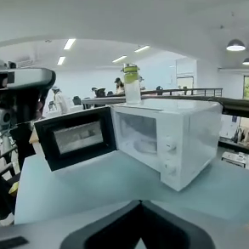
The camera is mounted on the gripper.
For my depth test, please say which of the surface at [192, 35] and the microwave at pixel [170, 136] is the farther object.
surface at [192, 35]
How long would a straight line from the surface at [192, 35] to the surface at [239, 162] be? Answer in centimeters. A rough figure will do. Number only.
584
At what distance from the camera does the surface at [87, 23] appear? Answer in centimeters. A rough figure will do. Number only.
208
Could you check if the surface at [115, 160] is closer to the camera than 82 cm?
Yes
